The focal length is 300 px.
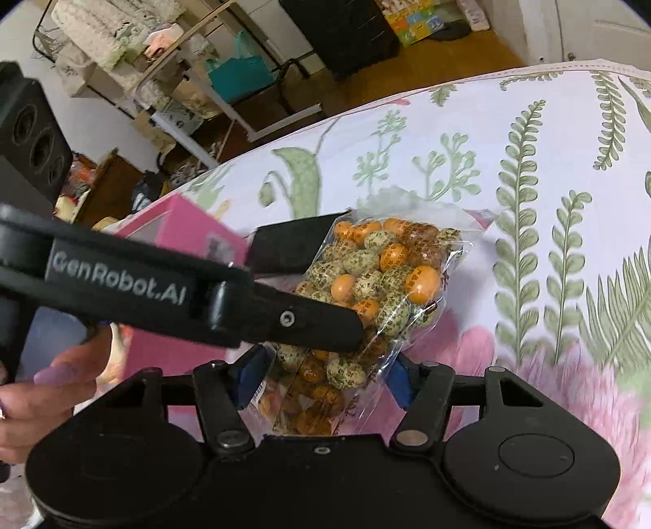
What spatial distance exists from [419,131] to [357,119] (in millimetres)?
110

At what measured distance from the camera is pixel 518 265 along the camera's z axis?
0.181 m

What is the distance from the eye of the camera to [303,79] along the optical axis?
4.622 ft

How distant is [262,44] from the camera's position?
1.152m

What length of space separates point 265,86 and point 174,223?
132.0 cm

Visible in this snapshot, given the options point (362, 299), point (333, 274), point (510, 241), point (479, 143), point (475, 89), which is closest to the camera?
point (362, 299)

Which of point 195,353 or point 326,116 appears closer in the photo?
point 195,353

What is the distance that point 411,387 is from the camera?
0.096 m

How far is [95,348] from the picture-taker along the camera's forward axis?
10.0 cm

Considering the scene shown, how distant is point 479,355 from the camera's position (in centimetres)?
17.6

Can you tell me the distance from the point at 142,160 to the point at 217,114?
25.45 inches

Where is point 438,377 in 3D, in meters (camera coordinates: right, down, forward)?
(0.035, 0.029, 0.084)

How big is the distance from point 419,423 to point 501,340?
0.145 metres

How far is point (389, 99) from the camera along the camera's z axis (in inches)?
13.75

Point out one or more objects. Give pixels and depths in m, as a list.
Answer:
- floral tablecloth [549,203]: 0.179 m

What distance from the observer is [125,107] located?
1375 millimetres

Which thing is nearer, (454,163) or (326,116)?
(454,163)

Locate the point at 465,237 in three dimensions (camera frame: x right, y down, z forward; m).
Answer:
(0.068, -0.021, 0.131)
